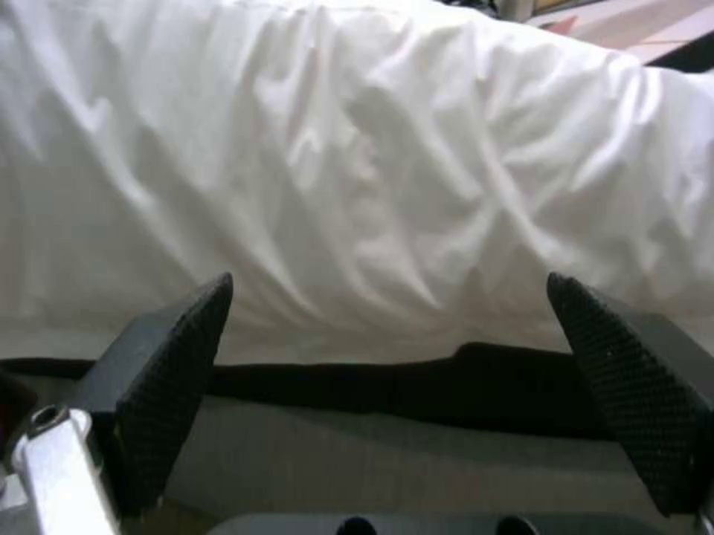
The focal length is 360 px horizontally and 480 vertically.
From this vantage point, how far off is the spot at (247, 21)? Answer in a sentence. The distance from the camera to the spot at (247, 21) is 305 millimetres.
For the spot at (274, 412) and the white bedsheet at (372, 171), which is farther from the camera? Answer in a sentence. Given the spot at (274, 412) and the white bedsheet at (372, 171), the farther one from the lens is the spot at (274, 412).
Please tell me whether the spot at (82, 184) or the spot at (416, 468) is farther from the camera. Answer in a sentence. Between the spot at (82, 184) and the spot at (416, 468), the object deeper in the scene is the spot at (416, 468).
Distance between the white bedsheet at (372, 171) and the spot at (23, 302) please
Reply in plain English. Straight-line distance, the white bedsheet at (372, 171) to the spot at (23, 302): 335 millimetres.
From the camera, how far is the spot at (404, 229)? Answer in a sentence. From the viewpoint of this photo, the spot at (404, 229) is 326 millimetres away.
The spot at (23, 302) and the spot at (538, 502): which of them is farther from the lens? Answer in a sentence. Of the spot at (23, 302) and the spot at (538, 502), the one with the larger depth is the spot at (538, 502).
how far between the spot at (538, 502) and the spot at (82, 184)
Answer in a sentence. The spot at (538, 502) and the spot at (82, 184) are 588 millimetres apart.
